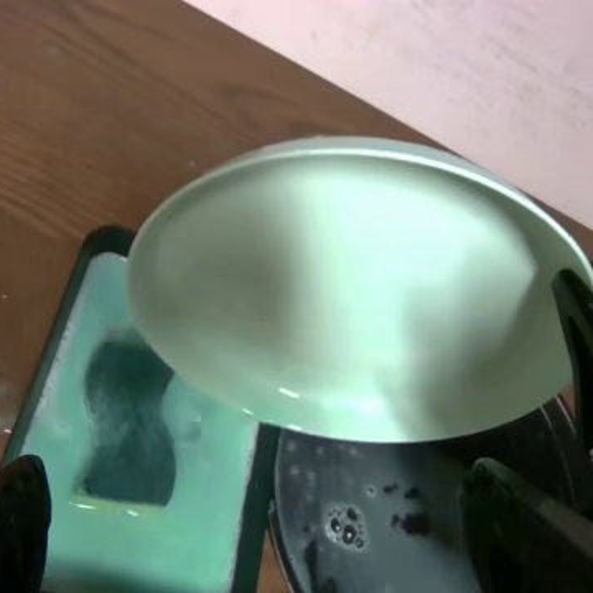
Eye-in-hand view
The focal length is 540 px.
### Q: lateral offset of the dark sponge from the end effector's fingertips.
98 mm left

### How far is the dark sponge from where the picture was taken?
412 mm

